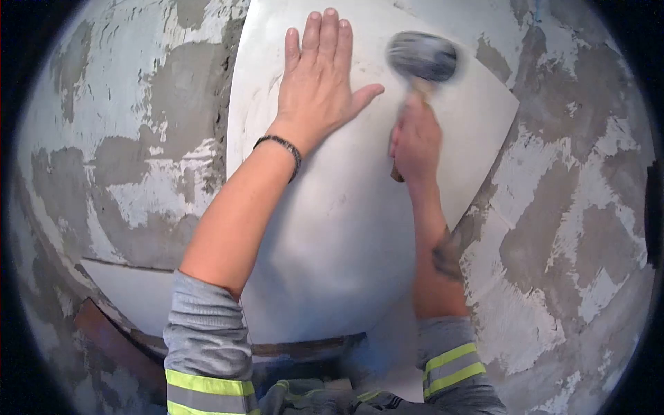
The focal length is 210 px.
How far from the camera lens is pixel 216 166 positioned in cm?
29.8

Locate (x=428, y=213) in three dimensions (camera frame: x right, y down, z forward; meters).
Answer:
(0.130, -0.001, 0.283)

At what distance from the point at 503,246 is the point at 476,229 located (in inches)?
4.16

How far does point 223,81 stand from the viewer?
0.720ft

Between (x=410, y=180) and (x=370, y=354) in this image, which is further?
(x=370, y=354)

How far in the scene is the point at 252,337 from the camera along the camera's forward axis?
0.763 meters

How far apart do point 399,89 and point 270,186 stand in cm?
24.4

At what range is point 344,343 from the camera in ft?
3.353

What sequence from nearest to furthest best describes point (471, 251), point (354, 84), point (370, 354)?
1. point (354, 84)
2. point (471, 251)
3. point (370, 354)

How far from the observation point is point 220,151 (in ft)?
0.935

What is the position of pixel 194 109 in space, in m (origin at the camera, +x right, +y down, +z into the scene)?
(-0.206, -0.152, 0.229)

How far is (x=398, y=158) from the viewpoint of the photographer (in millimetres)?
292

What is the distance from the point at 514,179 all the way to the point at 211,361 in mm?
654

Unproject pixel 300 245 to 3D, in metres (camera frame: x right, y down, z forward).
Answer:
(-0.079, 0.067, 0.449)

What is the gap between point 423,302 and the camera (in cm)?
29.7

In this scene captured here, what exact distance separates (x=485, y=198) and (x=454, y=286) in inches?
13.50

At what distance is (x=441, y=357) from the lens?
8.64 inches

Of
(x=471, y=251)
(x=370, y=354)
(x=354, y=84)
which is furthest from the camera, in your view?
(x=370, y=354)

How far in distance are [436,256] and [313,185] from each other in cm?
23.0

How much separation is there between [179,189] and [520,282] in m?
0.744

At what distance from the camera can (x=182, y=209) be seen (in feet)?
1.076

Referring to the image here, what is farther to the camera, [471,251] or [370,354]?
[370,354]

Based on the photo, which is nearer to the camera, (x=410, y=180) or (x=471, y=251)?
(x=410, y=180)
